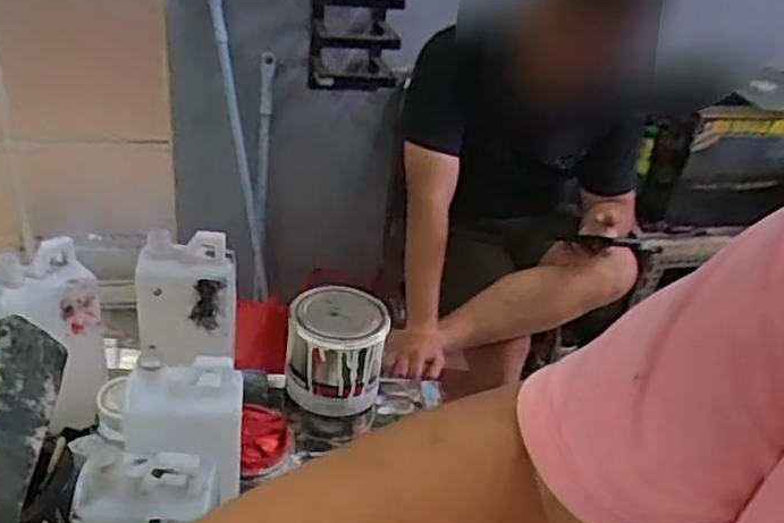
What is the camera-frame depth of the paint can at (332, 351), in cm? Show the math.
Edges: (336, 285), (336, 418)
Physical span parallel to the image plane ≈ 14.8 cm
Span in pixels = 418 − 285 = 133 px
Focal length ≈ 760 px
Depth = focal length × physical span / span in pixels = 760 × 14.8 / 133 = 84.6 cm
